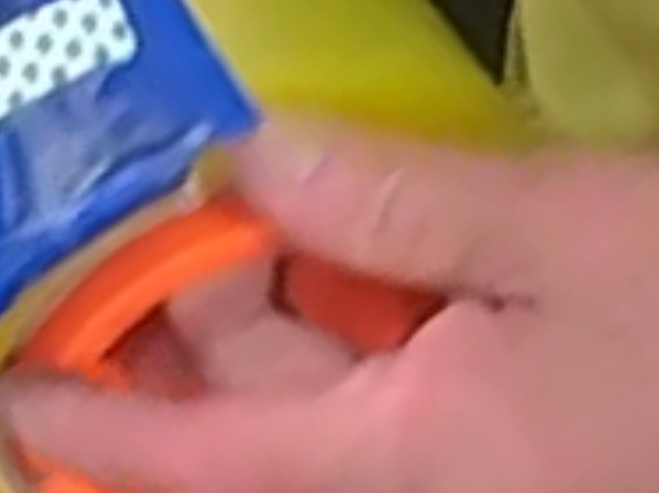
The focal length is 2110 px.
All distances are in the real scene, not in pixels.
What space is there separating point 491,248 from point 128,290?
60mm

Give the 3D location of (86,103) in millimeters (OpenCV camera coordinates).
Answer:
(-34, -20, 298)

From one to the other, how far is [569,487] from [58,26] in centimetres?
10.1

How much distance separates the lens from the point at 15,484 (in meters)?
0.342

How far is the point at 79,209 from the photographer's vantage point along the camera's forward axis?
289mm

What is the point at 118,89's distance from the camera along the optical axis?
298mm

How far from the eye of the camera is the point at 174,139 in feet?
0.954

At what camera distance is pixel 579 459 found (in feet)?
0.878

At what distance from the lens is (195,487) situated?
0.287 m

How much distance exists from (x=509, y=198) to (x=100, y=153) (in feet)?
0.185

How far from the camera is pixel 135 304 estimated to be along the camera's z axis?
315 mm

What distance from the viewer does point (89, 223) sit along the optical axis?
0.951 ft

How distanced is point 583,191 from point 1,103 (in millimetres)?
85

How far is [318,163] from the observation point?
11.77 inches

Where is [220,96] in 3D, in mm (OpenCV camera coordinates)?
(-15, -21, 294)

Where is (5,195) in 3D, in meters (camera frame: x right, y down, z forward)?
(-0.045, -0.007, 0.294)

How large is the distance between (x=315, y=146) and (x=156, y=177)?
25 millimetres
